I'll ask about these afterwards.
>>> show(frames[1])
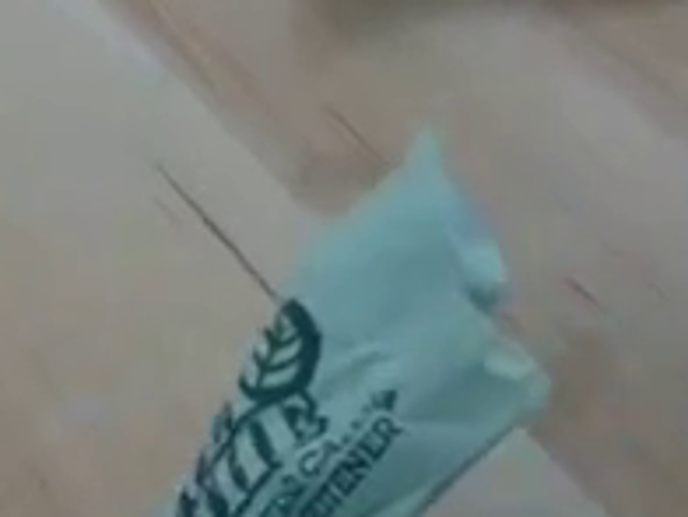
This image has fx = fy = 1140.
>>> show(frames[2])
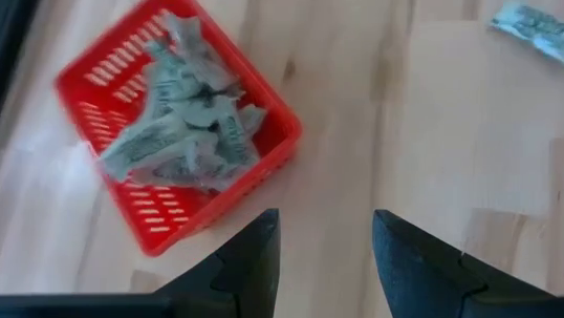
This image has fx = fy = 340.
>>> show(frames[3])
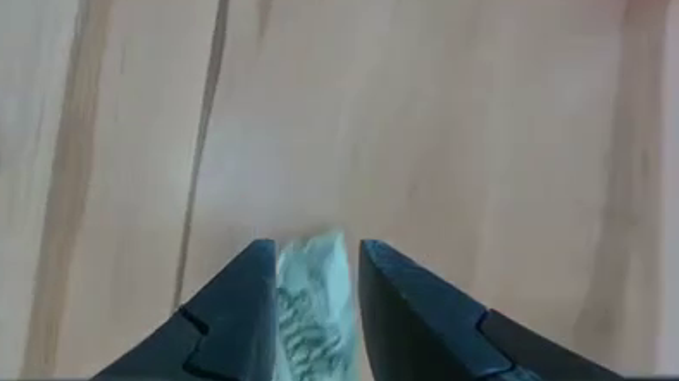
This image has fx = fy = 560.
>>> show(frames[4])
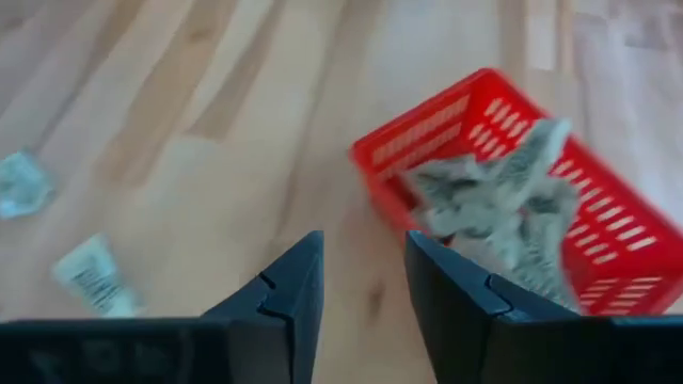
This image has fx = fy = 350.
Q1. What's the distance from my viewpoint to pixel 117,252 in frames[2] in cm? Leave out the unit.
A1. 25.8

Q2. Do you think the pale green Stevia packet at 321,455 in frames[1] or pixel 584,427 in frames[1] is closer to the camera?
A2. pale green Stevia packet at 321,455 in frames[1]

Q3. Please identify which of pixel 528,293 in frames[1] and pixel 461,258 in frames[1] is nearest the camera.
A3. pixel 461,258 in frames[1]

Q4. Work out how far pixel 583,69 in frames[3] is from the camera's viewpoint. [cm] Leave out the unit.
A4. 17.1

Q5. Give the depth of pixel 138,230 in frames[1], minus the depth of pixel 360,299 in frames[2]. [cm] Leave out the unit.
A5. -6.8

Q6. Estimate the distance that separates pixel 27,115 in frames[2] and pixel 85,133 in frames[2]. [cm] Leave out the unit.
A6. 14.6

